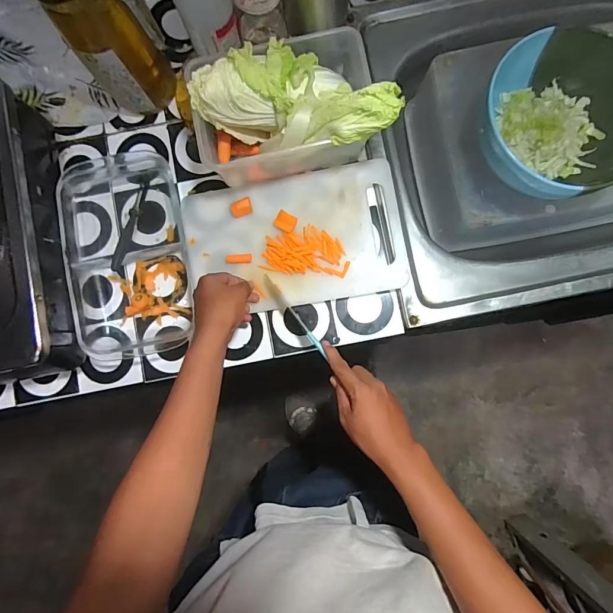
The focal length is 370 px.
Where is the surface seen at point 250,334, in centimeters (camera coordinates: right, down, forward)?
(-8.5, 4.2, 56.0)

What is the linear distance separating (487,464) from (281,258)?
1145 mm

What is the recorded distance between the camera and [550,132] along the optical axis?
477mm

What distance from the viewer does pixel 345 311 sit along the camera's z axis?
1.834 ft

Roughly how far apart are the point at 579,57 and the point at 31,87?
82.6 cm

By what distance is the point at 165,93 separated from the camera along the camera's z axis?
0.572 metres

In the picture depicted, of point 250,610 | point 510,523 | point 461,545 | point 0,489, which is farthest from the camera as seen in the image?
point 0,489

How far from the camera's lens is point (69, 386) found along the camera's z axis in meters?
0.558

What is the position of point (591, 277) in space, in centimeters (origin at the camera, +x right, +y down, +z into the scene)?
(41.2, -4.2, 53.4)

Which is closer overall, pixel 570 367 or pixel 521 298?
pixel 521 298

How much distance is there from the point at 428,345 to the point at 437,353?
4.2 cm

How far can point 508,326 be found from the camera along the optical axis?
4.307 ft

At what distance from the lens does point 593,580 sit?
2.889ft

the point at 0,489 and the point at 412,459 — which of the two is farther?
the point at 0,489

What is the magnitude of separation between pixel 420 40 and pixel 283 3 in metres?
0.228

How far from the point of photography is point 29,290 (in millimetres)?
453

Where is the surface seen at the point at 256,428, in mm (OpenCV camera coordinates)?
(-171, 420, 1275)

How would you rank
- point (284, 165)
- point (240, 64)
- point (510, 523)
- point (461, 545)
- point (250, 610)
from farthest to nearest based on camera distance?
point (510, 523) → point (284, 165) → point (240, 64) → point (461, 545) → point (250, 610)

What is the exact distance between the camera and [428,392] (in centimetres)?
129.7

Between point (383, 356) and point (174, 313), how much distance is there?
887mm

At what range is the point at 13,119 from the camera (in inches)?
18.94

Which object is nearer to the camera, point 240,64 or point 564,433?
point 240,64

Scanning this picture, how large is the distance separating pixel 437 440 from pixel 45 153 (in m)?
1.301
